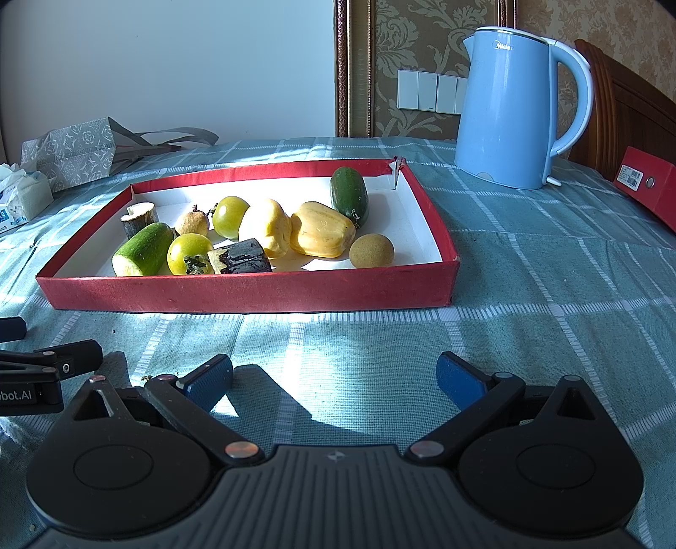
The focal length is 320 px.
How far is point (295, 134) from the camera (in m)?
0.67
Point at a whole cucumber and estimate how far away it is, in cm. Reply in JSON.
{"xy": [350, 197], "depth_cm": 25.2}
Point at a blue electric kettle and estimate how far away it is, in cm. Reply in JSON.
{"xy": [513, 114], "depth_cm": 33.3}
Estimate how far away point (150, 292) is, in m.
0.17
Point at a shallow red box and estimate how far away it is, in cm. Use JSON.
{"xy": [254, 292], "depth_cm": 17.4}
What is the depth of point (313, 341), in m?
0.17
